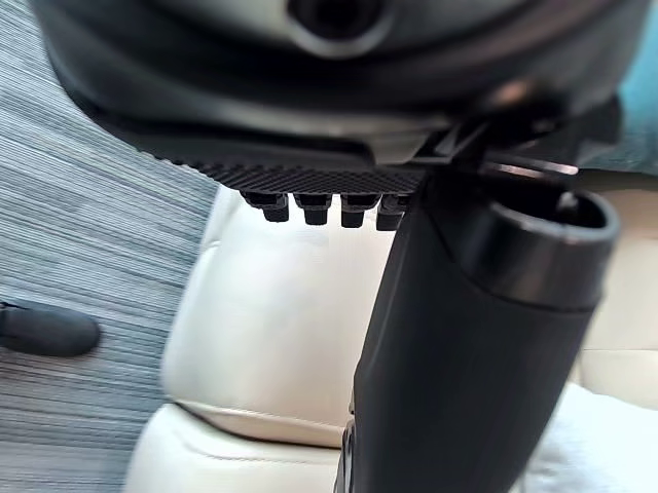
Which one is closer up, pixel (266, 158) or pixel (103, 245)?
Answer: pixel (266, 158)
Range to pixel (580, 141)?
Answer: 4.5 cm
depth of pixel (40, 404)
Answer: 43.0 cm
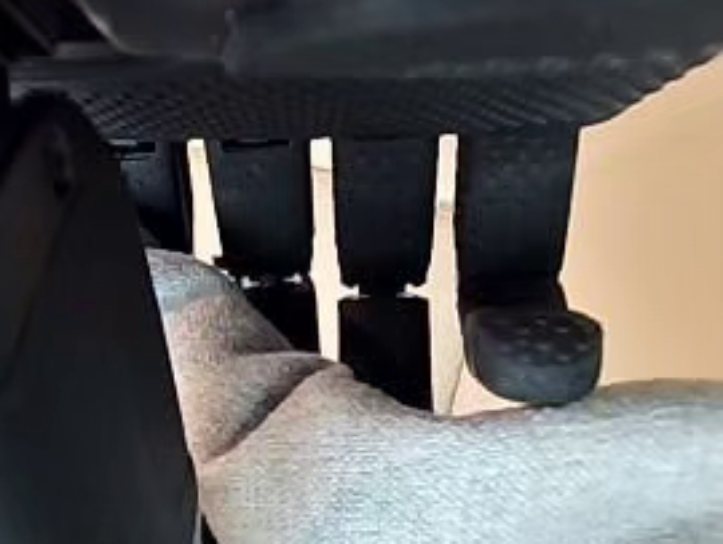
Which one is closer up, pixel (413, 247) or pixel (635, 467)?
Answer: pixel (635, 467)
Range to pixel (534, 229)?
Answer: 12.1 cm
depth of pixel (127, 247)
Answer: 6.7 cm
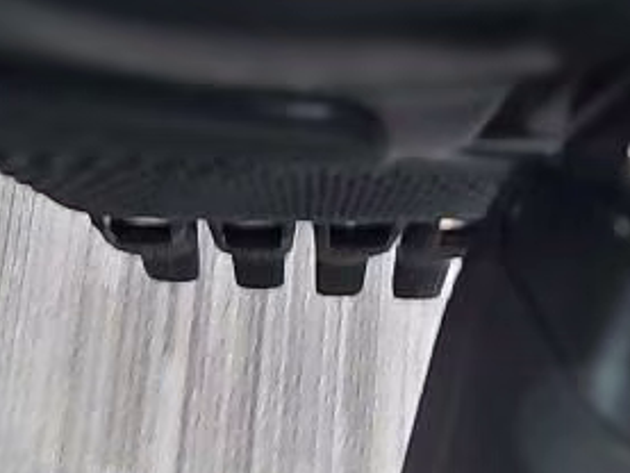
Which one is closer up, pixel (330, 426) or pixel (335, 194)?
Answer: pixel (335, 194)
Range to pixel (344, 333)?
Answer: 65.9 cm
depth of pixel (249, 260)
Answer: 12.9 cm
